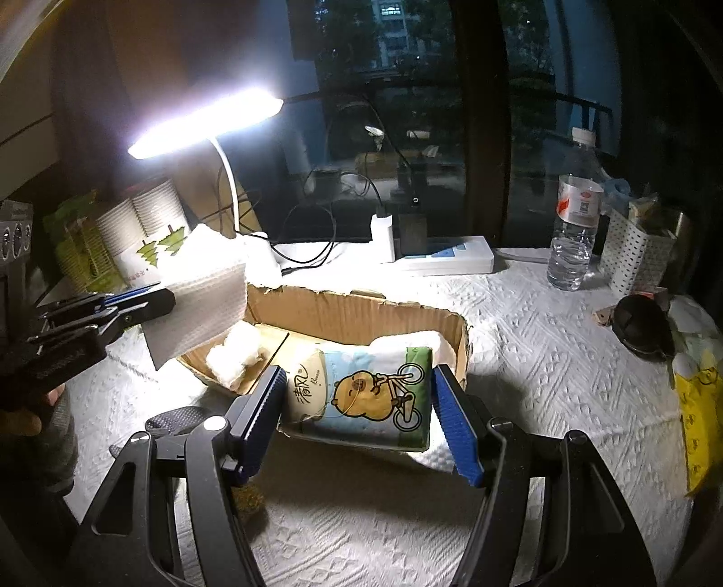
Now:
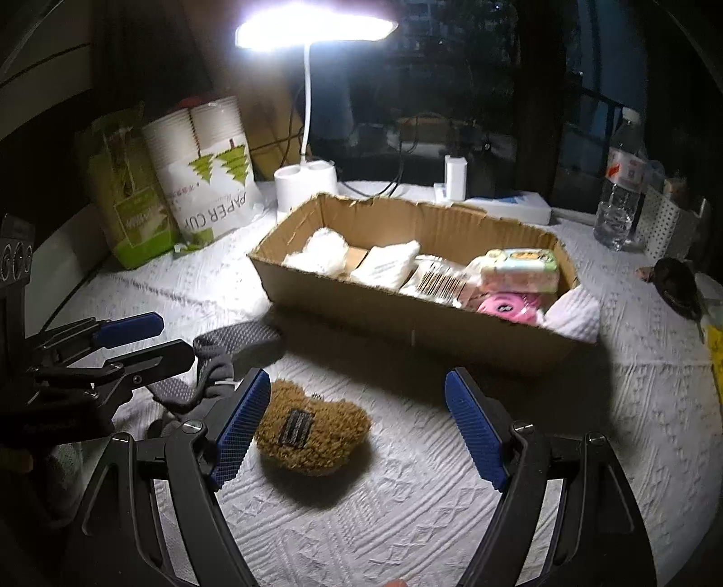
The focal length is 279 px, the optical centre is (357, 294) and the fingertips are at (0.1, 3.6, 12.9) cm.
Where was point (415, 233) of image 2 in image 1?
[323, 319]
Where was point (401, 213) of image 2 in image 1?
[307, 301]
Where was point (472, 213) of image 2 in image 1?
[371, 299]
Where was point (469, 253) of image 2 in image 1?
[375, 336]
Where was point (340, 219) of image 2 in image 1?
[261, 303]
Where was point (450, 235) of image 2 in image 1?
[355, 320]
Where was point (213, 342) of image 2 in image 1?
[160, 424]
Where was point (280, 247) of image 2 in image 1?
[202, 351]
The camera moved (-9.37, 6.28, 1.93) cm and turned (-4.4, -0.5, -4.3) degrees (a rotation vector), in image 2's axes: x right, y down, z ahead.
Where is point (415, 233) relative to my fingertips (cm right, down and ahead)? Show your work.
Match in image 1: (323, 319)
Lens distortion: small
Without the rotation = (323, 319) rotated by (4.4, 0.5, 4.3) degrees = (325, 295)
Disparity in x = 325 − 415 = -90 px
Pixels from centre = 325 − 357 = -32 px
Depth = (focal length × move right − pixels from centre × move ahead) ÷ disparity = (279 × (-9.37) − (-32) × 1.93) ÷ (-90) = (-2614.23 − (-61.76)) ÷ (-90) = -2552.47 ÷ (-90) = 28.4 cm
Right of the camera ≈ 6.1 cm
Down from the camera ≈ -6.4 cm
From the fingertips = (right, down, depth) − fingertips = (6.1, -6.4, 28.4) − (0.1, 3.6, 12.9) = (6.0, -10.0, 15.5) cm
Would the fingertips close on that exact spot? no
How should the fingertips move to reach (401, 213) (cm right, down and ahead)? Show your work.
Match in image 1: (307, 301)
Lens distortion: small
Without the rotation = (307, 301) rotated by (4.4, 0.5, 4.3) degrees = (310, 276)
Disparity in x = 310 − 401 = -91 px
Pixels from centre = 310 − 357 = -47 px
Depth = (focal length × move right − pixels from centre × move ahead) ÷ disparity = (279 × (-9.37) − (-47) × 1.93) ÷ (-91) = (-2614.23 − (-90.71)) ÷ (-91) = -2523.52 ÷ (-91) = 27.7 cm
Right of the camera ≈ 4.5 cm
Down from the camera ≈ -8.4 cm
From the fingertips = (right, down, depth) − fingertips = (4.5, -8.4, 27.7) − (0.1, 3.6, 12.9) = (4.4, -12.0, 14.8) cm
Would the fingertips close on that exact spot? no
